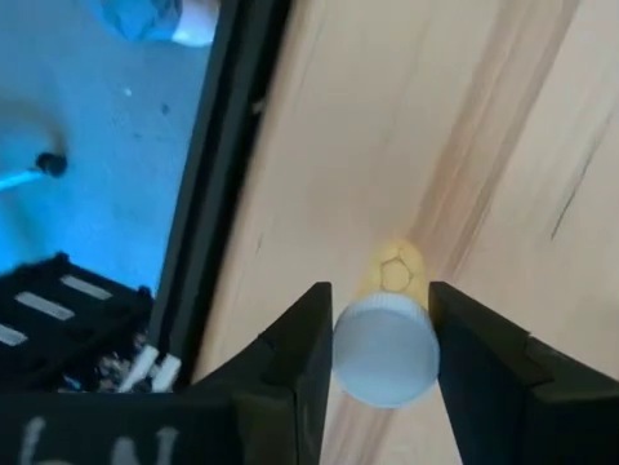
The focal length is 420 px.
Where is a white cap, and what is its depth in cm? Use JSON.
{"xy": [387, 349], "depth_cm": 9.3}
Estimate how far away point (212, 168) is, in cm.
17.4
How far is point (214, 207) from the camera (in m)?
0.18
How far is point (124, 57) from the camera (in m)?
1.04
